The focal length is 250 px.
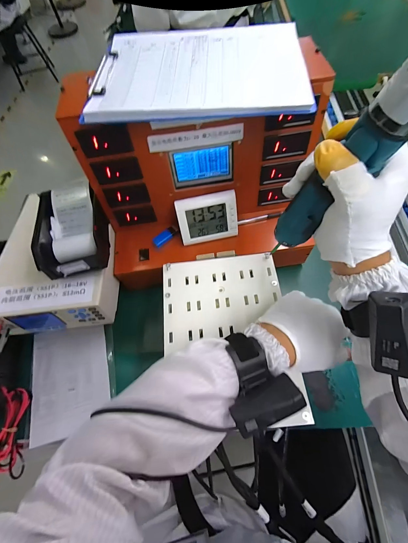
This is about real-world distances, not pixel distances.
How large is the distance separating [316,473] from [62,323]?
22.71 inches

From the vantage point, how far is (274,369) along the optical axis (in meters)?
0.269

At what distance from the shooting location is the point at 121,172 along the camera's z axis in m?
0.433

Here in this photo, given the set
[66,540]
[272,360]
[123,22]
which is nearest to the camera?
[66,540]

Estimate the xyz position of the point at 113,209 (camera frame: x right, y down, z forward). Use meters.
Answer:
(-0.176, -0.122, 0.487)

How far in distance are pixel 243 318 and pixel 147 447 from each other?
19.2 centimetres

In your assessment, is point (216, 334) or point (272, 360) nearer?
point (272, 360)

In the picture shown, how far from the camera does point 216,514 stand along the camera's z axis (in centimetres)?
40.7

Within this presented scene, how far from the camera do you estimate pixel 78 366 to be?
49.7 centimetres

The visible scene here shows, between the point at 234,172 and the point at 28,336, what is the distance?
0.534 meters

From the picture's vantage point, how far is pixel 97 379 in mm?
486

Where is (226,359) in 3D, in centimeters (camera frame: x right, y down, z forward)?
(2.5, 9.6, 27.2)

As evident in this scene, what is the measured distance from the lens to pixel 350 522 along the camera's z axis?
1.378ft

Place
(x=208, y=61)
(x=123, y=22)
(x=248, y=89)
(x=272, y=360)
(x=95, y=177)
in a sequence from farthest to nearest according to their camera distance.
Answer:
1. (x=123, y=22)
2. (x=95, y=177)
3. (x=208, y=61)
4. (x=248, y=89)
5. (x=272, y=360)

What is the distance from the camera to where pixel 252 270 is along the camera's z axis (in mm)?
387

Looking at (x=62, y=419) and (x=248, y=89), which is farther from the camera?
(x=62, y=419)

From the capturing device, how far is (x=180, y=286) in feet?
1.258

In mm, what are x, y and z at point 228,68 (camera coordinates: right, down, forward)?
(37, -299, 366)

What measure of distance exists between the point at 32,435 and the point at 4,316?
0.716 feet

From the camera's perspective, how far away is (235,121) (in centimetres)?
38.6

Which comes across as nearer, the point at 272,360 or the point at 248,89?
the point at 272,360

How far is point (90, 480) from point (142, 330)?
319mm

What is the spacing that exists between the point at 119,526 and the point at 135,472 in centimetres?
3.4
